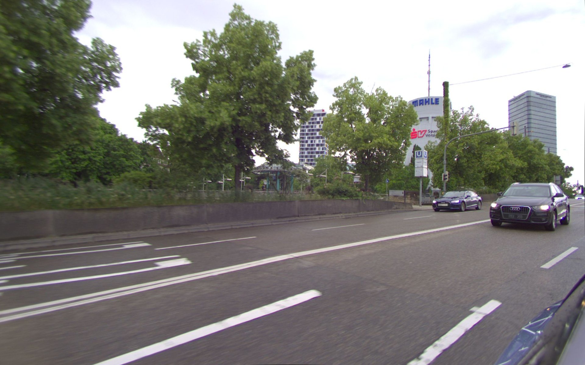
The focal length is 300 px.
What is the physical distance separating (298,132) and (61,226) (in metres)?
10.5

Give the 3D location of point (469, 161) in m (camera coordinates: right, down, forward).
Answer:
(17.25, -1.56, 28.85)

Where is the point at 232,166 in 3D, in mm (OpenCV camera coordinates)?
(-2830, -600, 15346)

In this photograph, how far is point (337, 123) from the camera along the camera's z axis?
2107 centimetres

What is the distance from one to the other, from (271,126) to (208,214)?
4.87 m

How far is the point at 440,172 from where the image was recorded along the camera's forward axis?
30.6m

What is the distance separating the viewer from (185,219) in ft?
39.3

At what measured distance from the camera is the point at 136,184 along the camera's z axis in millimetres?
13105

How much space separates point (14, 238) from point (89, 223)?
6.10 ft

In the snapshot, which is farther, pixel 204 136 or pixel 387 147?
pixel 387 147

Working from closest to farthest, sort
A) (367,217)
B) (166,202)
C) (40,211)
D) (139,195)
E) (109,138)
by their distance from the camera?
(40,211) < (139,195) < (166,202) < (367,217) < (109,138)

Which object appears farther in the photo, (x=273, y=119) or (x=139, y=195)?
(x=273, y=119)

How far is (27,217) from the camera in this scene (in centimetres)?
911

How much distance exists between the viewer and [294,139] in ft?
52.4

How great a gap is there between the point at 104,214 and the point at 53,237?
1524mm

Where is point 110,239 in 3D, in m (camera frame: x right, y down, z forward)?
(-5.70, 1.87, 9.66)

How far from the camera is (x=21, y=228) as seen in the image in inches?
354

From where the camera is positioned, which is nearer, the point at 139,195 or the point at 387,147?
the point at 139,195

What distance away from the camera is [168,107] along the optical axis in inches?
464

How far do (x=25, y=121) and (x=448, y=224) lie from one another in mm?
16260

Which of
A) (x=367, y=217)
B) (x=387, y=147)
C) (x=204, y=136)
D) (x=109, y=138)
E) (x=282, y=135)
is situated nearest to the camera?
(x=204, y=136)

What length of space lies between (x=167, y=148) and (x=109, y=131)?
67797 millimetres

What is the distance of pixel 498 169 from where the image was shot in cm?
3411
